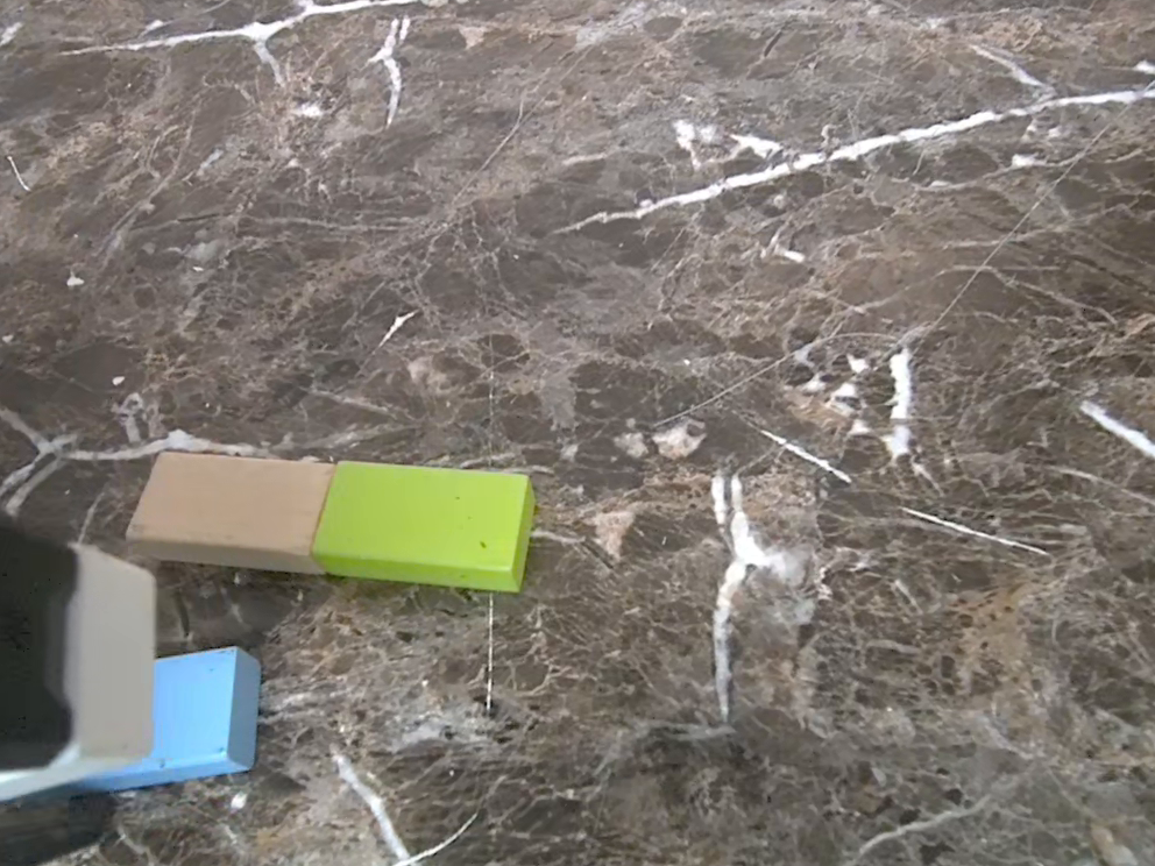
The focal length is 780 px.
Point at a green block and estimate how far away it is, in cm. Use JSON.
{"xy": [415, 522], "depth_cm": 22.6}
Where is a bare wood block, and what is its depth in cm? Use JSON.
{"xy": [220, 508], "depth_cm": 23.5}
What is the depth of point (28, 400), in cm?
28.2
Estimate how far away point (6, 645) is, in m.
0.098
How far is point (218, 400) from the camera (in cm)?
27.4
